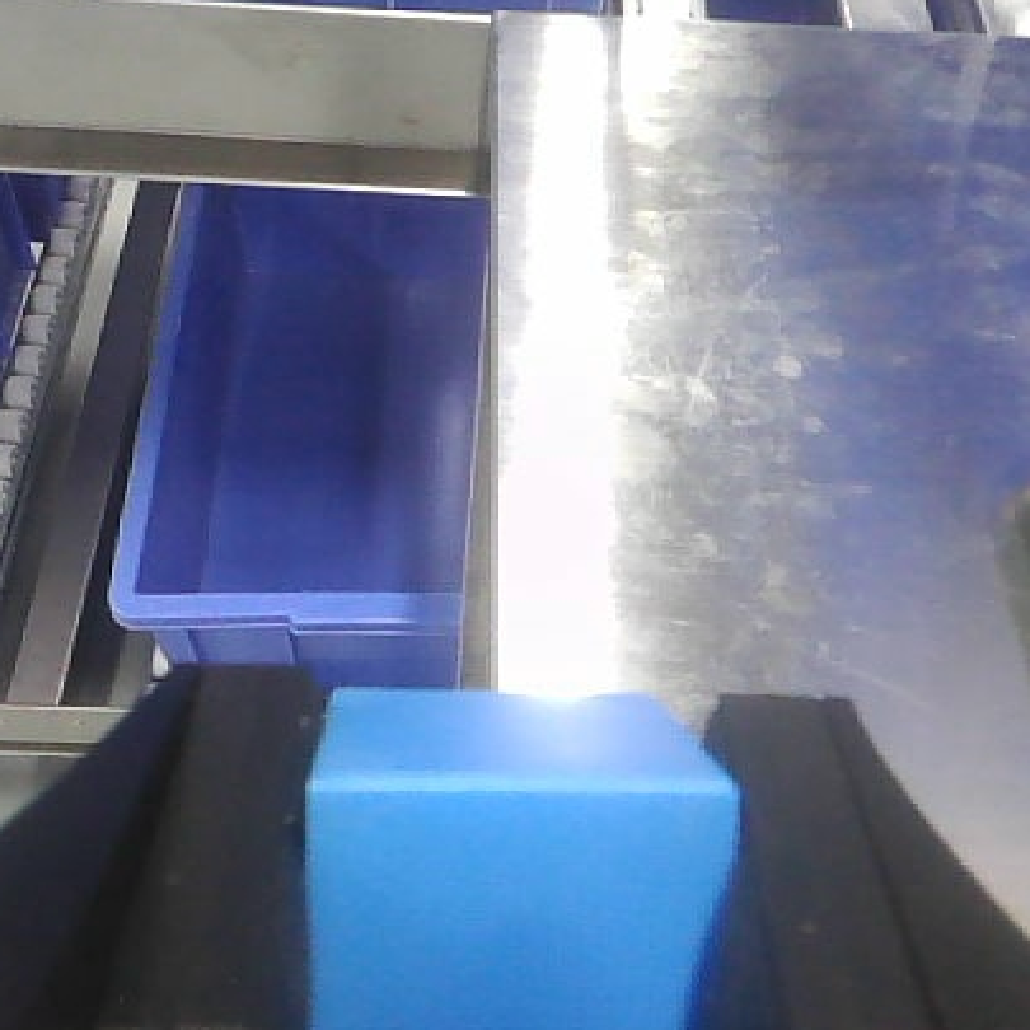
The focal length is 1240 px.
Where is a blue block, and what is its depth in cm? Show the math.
Location: (520, 858)
Endpoints: (311, 929), (713, 935)
Size in the image = √((713 − 311)² + (935 − 929)²) = 402 px
Real size ≈ 3.0 cm
Depth = focal length × real size / size in the image = 1240 × 3.0 / 402 = 9.3 cm
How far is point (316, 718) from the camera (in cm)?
10.6
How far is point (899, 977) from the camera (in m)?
0.08
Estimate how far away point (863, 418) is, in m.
0.36
